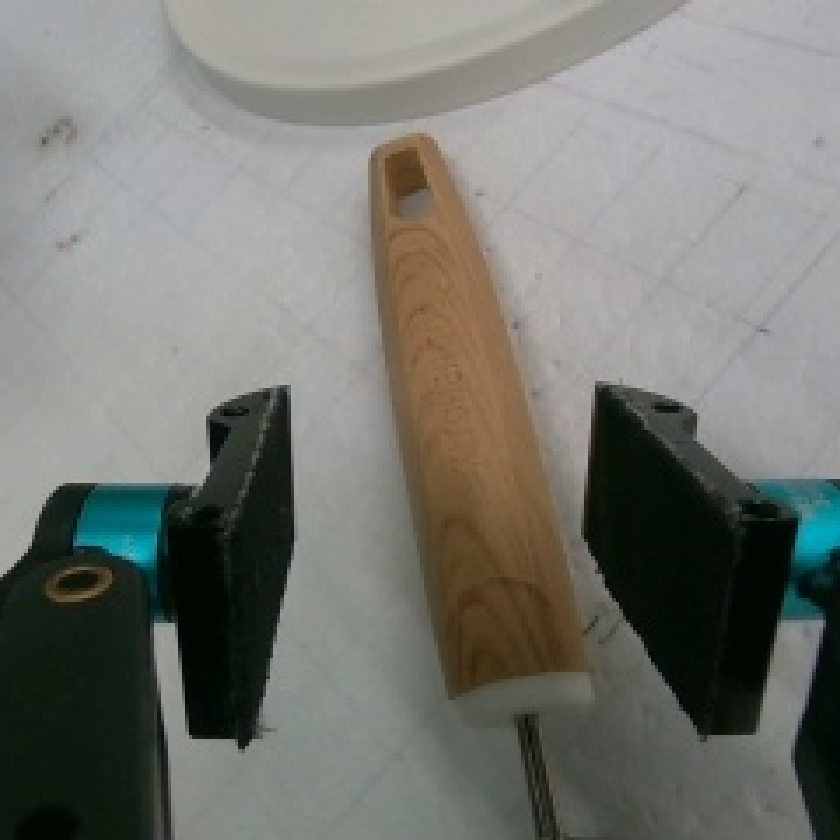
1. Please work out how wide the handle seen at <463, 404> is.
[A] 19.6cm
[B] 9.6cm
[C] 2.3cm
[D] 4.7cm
C
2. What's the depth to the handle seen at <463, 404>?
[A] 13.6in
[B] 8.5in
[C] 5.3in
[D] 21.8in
C
